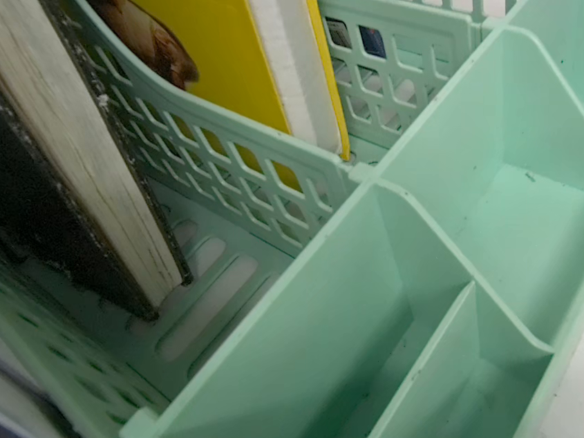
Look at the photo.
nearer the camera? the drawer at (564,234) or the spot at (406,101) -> the drawer at (564,234)
